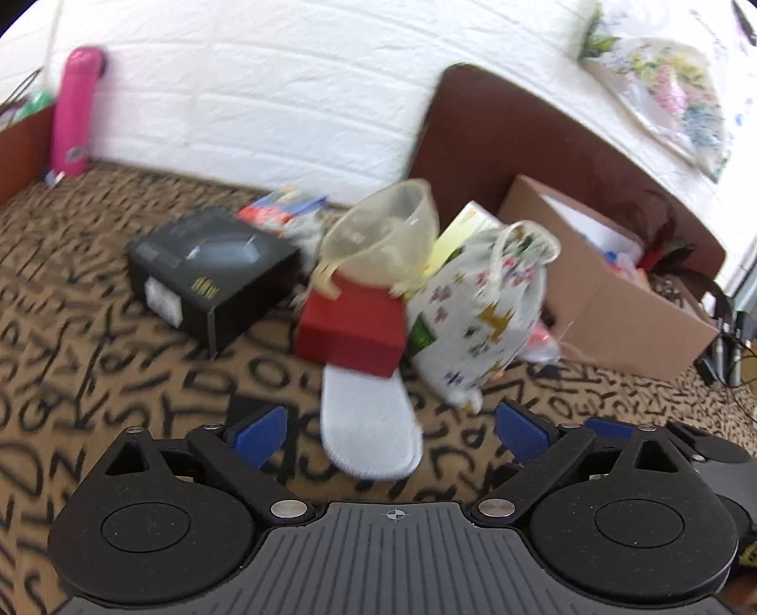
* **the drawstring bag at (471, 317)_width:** 7.6 cm
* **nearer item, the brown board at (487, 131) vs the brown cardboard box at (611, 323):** the brown cardboard box
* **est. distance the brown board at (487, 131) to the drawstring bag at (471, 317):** 36.0 cm
